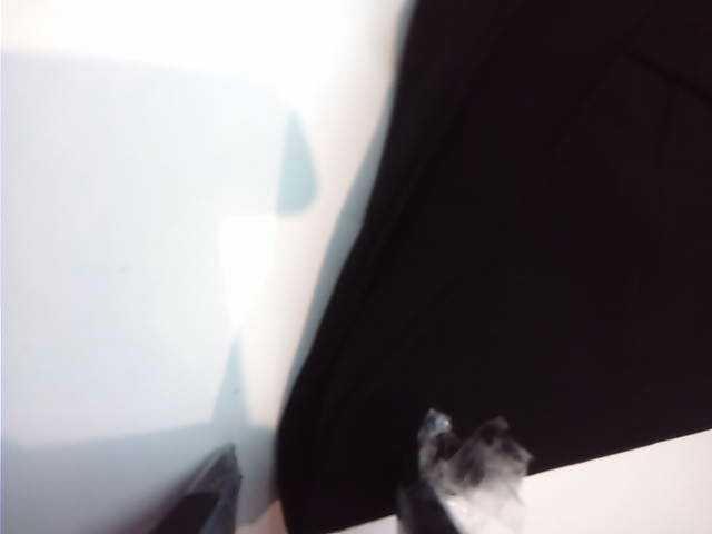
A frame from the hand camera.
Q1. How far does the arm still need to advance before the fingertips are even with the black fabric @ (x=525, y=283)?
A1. About 6 cm along the axis.

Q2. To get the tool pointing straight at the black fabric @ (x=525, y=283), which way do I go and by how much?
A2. 5 cm right and 1 cm up, roughly.

